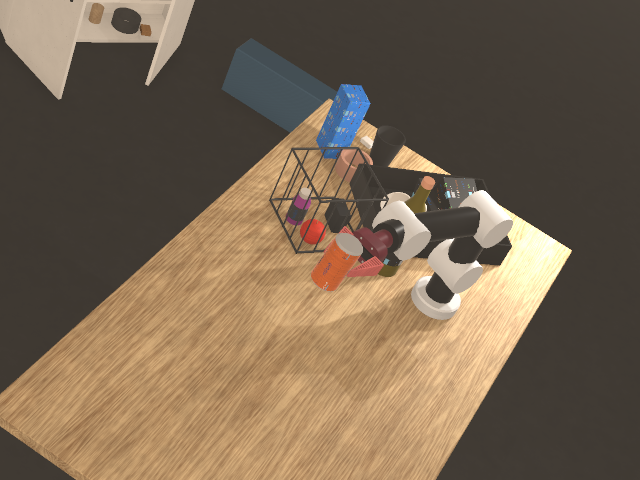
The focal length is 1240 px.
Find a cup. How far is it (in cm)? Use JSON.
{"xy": [386, 145], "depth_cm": 338.0}
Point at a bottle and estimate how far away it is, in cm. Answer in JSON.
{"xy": [299, 207], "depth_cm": 311.4}
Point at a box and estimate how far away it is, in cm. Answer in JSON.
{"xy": [337, 215], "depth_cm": 315.3}
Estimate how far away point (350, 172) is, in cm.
333.7
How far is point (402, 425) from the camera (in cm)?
279.3
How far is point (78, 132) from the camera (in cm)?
457.7
